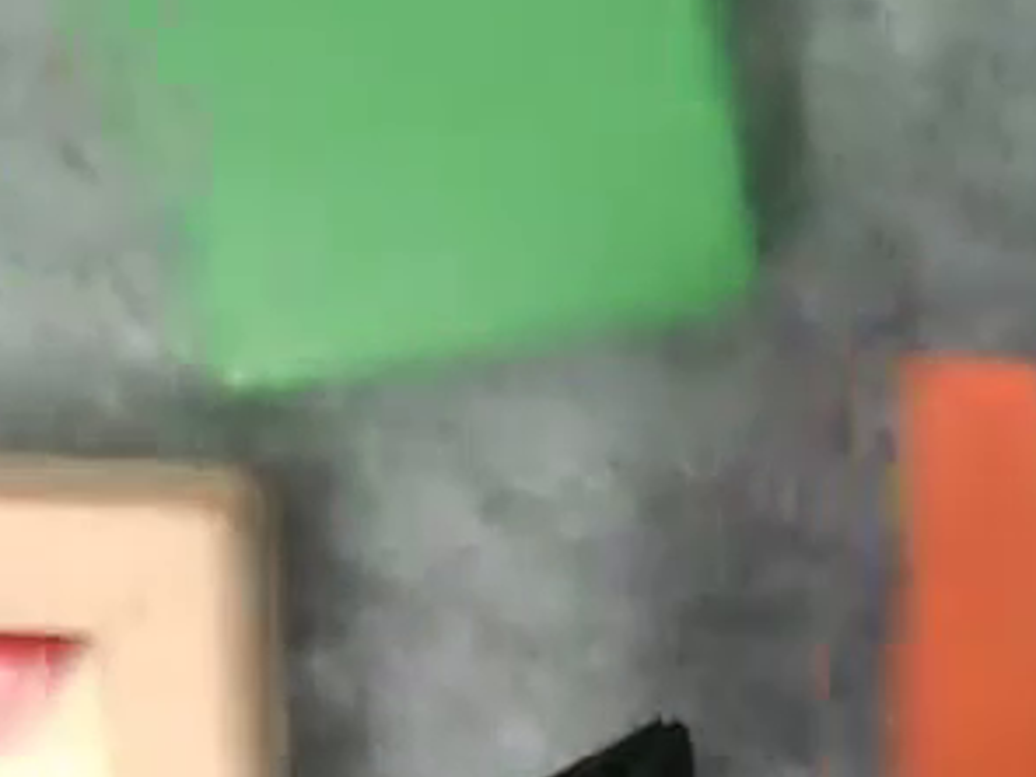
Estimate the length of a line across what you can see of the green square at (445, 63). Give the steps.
Actual size ≈ 4.0 cm
Endpoints: (131, 122), (716, 13)
Size in the image = √((716 − 131)² + (122 − 13)²) = 595 px
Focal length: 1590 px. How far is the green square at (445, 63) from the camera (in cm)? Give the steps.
Depth = focal length × actual size ÷ size in the image = 1590 × 4.0 ÷ 595 = 10.7 cm
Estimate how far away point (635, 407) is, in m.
0.11
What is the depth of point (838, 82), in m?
0.11
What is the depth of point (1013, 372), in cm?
11.3
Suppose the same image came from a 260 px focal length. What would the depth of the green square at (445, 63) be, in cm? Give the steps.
Depth = focal length × actual size ÷ size in the image = 260 × 4.0 ÷ 595 = 1.7 cm
